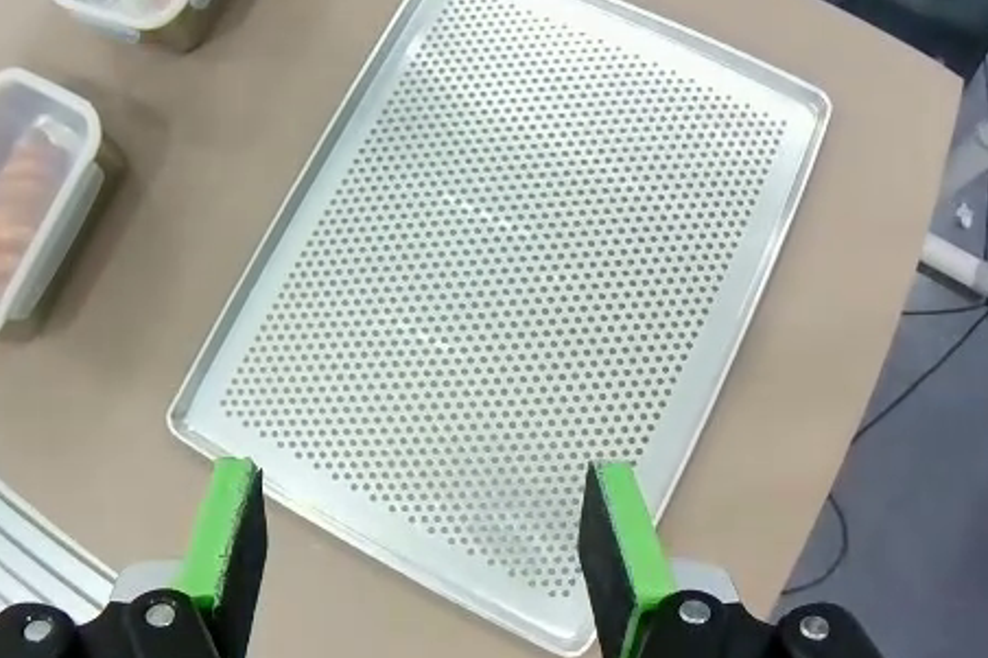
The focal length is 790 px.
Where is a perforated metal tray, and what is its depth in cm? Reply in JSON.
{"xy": [499, 287], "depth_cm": 50.3}
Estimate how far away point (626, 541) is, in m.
0.115
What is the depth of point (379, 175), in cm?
53.2
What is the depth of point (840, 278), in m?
0.472
